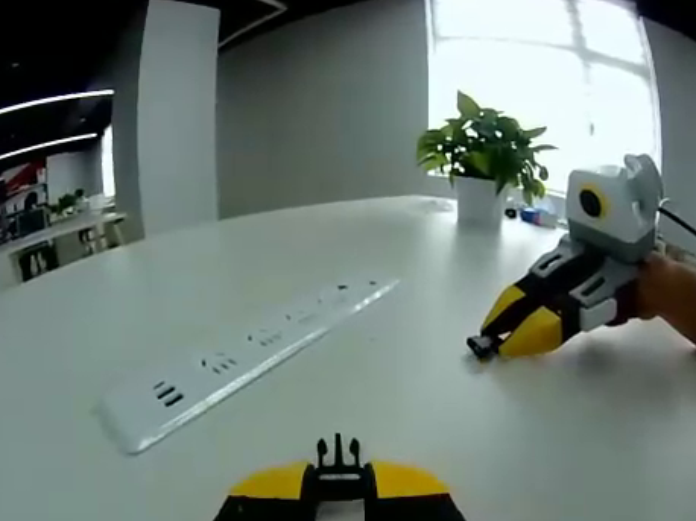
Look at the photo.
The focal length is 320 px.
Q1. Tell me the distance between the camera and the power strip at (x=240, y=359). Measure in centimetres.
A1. Approximately 19.5 cm.

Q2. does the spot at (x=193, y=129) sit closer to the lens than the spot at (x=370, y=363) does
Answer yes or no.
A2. No.

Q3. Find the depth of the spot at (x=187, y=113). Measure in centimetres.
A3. Depth: 210.5 cm.

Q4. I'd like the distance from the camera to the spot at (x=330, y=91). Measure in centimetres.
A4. It's roughly 252.4 cm from the lens.

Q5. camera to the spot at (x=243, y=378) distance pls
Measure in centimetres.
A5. 17.5 cm.

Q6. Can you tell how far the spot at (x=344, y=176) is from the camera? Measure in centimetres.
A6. Somewhere near 266.5 cm.

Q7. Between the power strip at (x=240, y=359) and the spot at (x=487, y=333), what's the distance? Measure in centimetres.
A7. That's roughly 17.4 cm.

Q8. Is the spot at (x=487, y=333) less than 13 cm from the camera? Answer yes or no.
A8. No.

